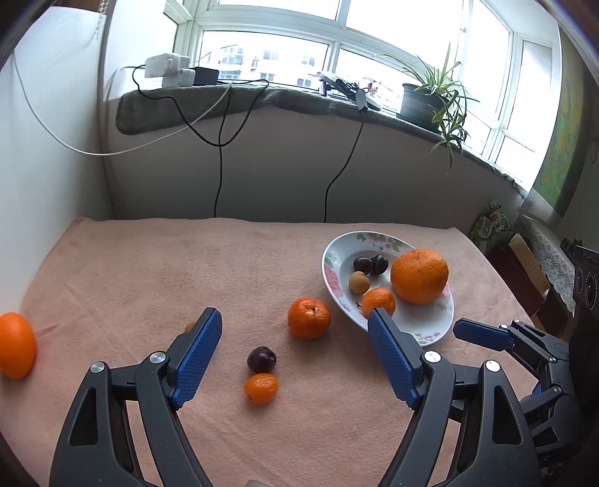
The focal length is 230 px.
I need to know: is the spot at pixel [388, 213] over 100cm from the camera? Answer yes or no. no
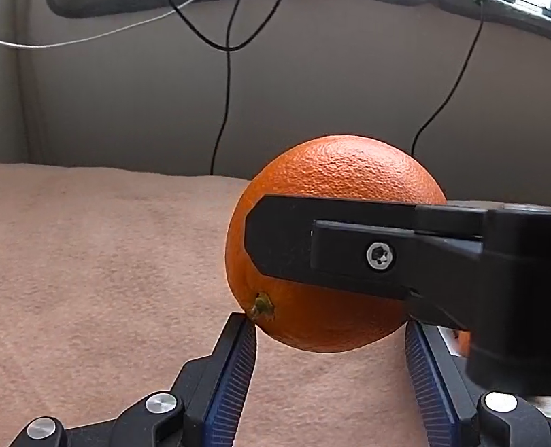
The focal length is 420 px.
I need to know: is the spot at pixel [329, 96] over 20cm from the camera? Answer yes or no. yes
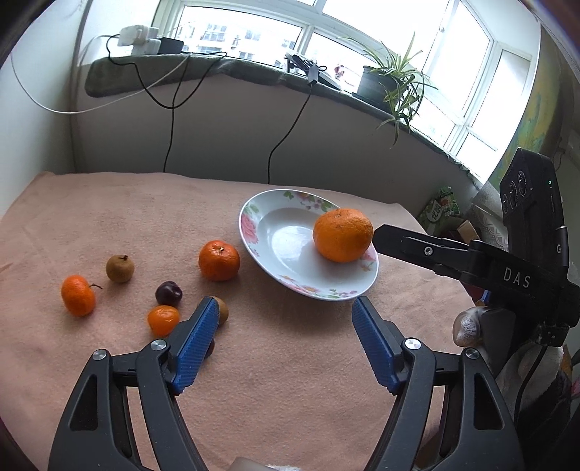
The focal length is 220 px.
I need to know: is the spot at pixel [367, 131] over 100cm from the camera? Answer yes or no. no
